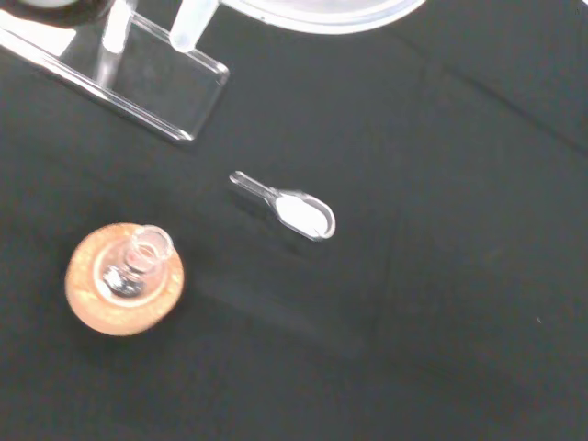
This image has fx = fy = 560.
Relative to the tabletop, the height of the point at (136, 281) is 1.6 inches.
